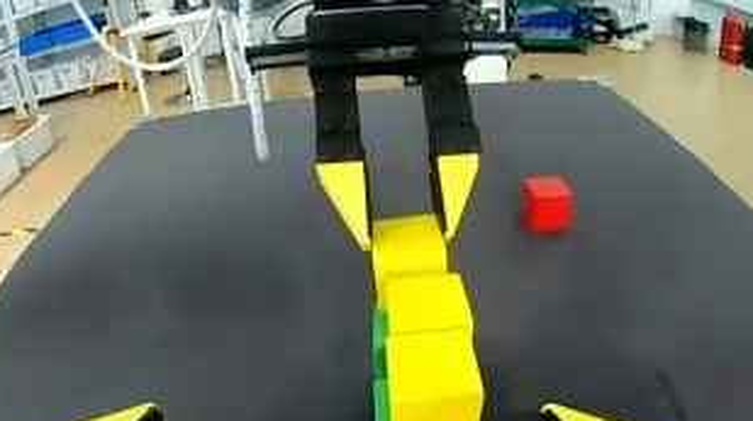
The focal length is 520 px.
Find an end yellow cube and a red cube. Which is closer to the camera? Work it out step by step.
End yellow cube: pixel (405, 244), depth ~ 21.9 cm
Red cube: pixel (544, 195), depth ~ 36.7 cm
Depths: 21.9 < 36.7
Answer: end yellow cube
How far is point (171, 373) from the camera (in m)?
0.286
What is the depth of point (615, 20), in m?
3.787
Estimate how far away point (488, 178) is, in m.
0.453
